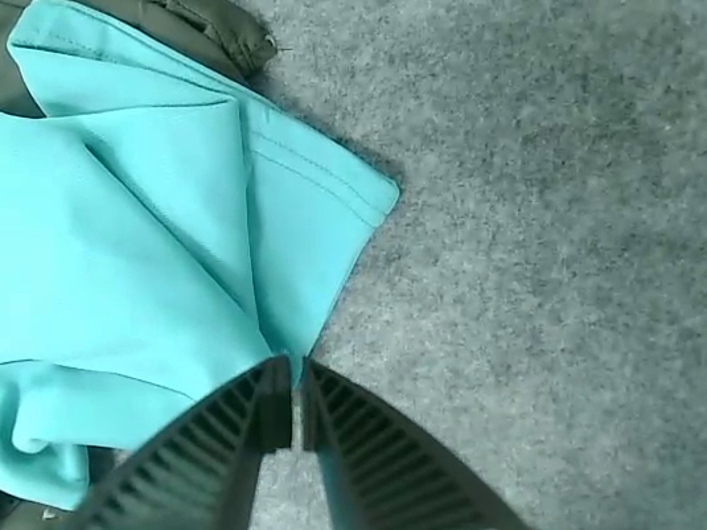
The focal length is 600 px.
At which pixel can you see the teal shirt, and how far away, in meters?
(77, 259), 0.180 meters

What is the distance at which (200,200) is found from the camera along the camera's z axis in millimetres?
194

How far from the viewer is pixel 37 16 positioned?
0.193 m

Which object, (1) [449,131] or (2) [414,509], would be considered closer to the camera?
(2) [414,509]

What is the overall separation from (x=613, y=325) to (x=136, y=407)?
180 mm

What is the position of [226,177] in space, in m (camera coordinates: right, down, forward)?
(-0.042, -0.029, 0.197)

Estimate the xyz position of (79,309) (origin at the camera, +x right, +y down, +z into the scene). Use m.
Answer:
(-0.084, 0.014, 0.181)

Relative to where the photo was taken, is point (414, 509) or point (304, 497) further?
point (304, 497)

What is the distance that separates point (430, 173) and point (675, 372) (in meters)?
0.125

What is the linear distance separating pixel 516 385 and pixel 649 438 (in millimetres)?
59

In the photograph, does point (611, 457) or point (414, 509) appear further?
point (611, 457)

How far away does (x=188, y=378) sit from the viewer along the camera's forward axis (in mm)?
192

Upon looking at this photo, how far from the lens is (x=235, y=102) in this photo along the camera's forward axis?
19.6 centimetres

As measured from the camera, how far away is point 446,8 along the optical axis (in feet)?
0.689

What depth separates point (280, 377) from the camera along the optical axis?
0.128m

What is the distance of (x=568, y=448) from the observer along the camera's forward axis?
0.828ft

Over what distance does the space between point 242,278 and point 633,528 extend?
19.8cm

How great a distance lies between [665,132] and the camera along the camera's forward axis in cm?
22.1
